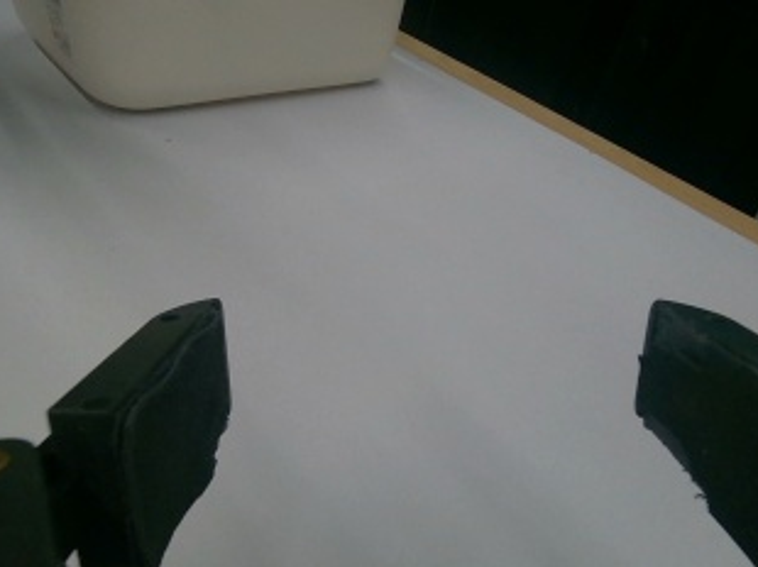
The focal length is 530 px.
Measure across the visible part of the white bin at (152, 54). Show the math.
Physical size ~ 23.7 cm
Opposite edges: (47, 54), (387, 54)
Apparent size = 387 - 47 = 340 px
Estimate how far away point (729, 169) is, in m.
1.479
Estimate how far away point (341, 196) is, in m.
0.305
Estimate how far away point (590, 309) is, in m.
0.273
